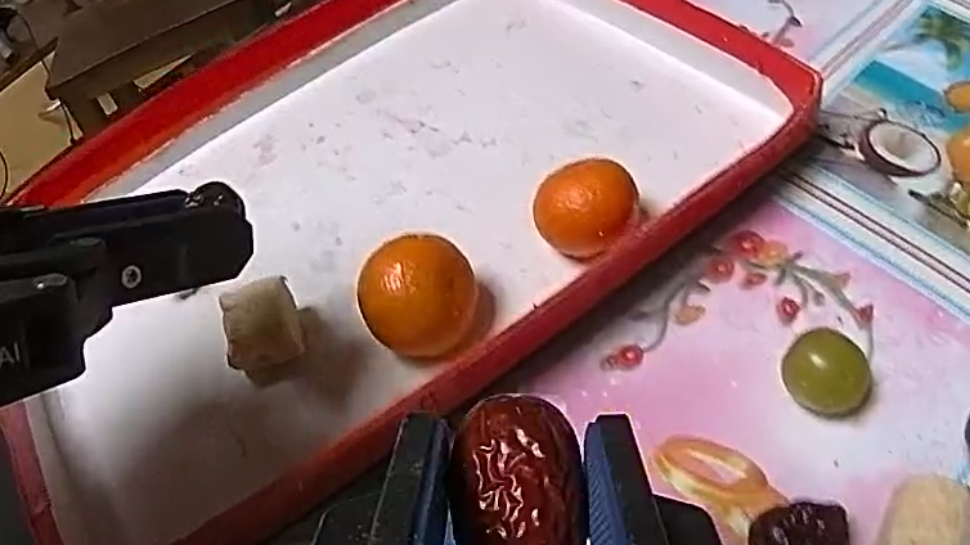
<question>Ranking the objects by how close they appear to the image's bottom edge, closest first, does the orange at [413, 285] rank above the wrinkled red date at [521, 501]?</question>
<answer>No.</answer>
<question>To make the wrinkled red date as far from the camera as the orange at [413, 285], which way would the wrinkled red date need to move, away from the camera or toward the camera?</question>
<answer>Away from the camera.</answer>
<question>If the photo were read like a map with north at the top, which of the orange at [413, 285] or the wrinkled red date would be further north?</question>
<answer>The orange.</answer>
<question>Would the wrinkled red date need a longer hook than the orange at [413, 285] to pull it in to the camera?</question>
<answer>No.</answer>
